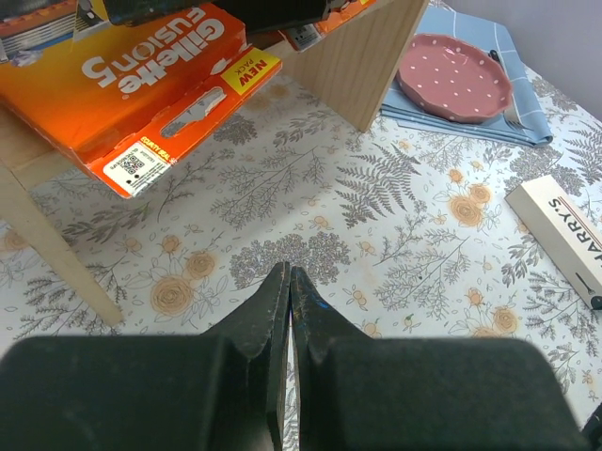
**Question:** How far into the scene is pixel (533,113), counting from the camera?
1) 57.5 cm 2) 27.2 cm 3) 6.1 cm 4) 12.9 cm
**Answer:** 1) 57.5 cm

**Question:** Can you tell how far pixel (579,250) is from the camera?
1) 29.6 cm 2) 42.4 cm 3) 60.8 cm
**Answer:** 2) 42.4 cm

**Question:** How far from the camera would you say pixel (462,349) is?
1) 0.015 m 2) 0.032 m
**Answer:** 2) 0.032 m

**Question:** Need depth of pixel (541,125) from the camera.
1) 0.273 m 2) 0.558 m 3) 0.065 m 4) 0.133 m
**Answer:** 2) 0.558 m

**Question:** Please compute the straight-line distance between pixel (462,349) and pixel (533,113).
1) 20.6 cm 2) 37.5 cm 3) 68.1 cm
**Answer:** 3) 68.1 cm

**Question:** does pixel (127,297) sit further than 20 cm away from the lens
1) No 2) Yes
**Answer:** 2) Yes

